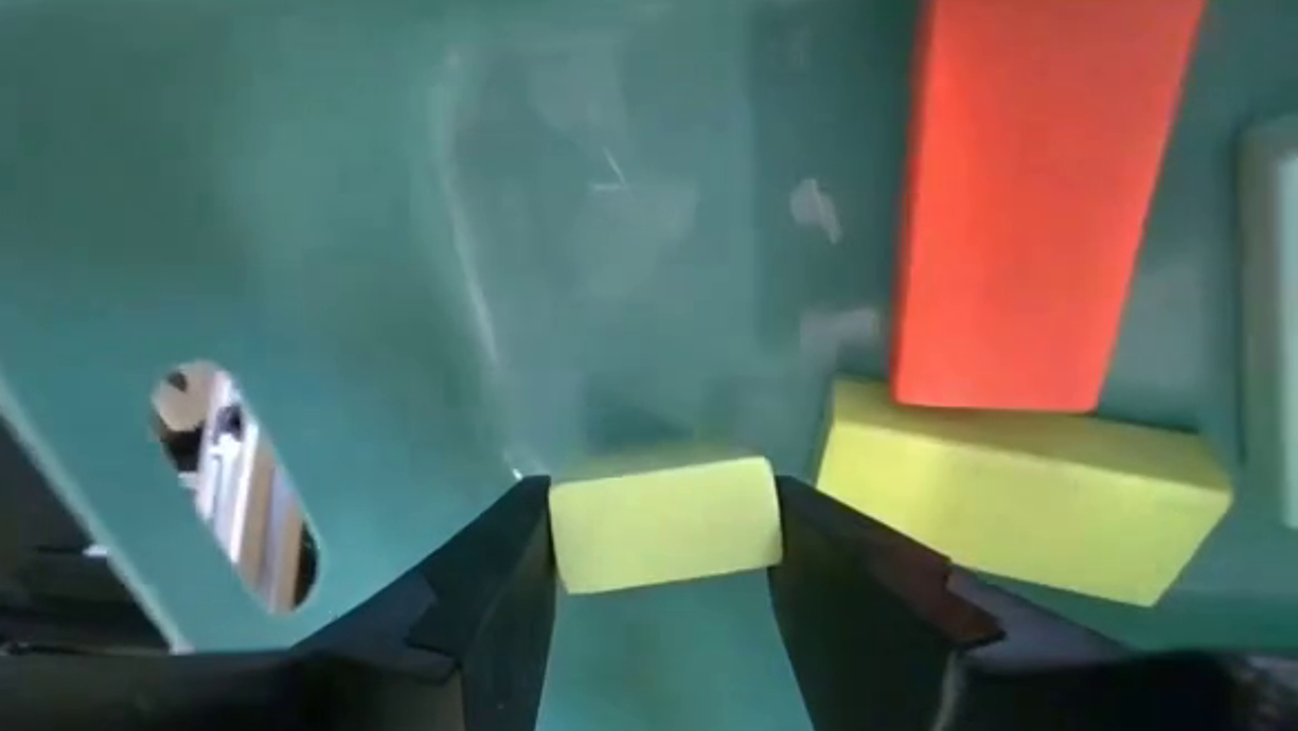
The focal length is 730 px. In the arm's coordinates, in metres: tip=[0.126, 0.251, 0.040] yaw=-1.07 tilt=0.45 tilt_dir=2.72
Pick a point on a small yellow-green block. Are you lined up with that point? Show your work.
Small yellow-green block: pixel (665, 521)
Going straight down, the gripper lands at: (672, 504)
Offset right in the picture: about 0.002 m
Offset up in the picture: about 0.009 m (as if seen from straight overhead; perspective puts the point's pixel below the landing spot)
Picture right, in the arm's axes = (cos(yaw), sin(yaw)) = (cos(-1.07), sin(-1.07)) = (0.480, -0.877)
Picture up, in the arm's axes = (-sin(yaw), cos(yaw)) = (0.877, 0.480)
Move = offset right * picture right + offset up * picture up = 0.002 * (0.480, -0.877) + 0.009 * (0.877, 0.480) = (0.009, 0.003) m
Target = tip + move = (0.126, 0.251) + (0.009, 0.003) = (0.135, 0.254) m
Length of the move = sqrt(0.009^2 + 0.003^2) = 0.009 m
Lined up (within 0.02 m)? 0.009 < 0.02, so yes
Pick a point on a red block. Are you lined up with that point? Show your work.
Red block: pixel (1032, 192)
Going straight down, the gripper lands at: (672, 504)
Offset right in the picture: about 0.037 m
Offset up in the picture: about 0.044 m
Picture right, in the arm's axes = (cos(yaw), sin(yaw)) = (cos(-1.07), sin(-1.07)) = (0.480, -0.877)
Picture up, in the arm's axes = (-sin(yaw), cos(yaw)) = (0.877, 0.480)
Move = offset right * picture right + offset up * picture up = 0.037 * (0.480, -0.877) + 0.044 * (0.877, 0.480) = (0.056, -0.011) m
Target = tip + move = (0.126, 0.251) + (0.056, -0.011) = (0.182, 0.240) m
Length of the move = sqrt(0.056^2 + (-0.011)^2) = 0.057 m
Lined up (within 0.02 m)? 0.057 >= 0.02, so no
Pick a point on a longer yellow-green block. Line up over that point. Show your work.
Longer yellow-green block: pixel (1021, 503)
Going straight down, the gripper lands at: (672, 504)
Offset right in the picture: about 0.053 m
Offset up in the picture: about -0.011 m
Picture right, in the arm's axes = (cos(yaw), sin(yaw)) = (cos(-1.07), sin(-1.07)) = (0.480, -0.877)
Picture up, in the arm's axes = (-sin(yaw), cos(yaw)) = (0.877, 0.480)
Move = offset right * picture right + offset up * picture up = 0.053 * (0.480, -0.877) + (-0.011) * (0.877, 0.480) = (0.016, -0.052) m
Target = tip + move = (0.126, 0.251) + (0.016, -0.052) = (0.142, 0.199) m
Length of the move = sqrt(0.016^2 + (-0.052)^2) = 0.054 m
Already lined up (within 0.02 m)? 0.054 >= 0.02, so no
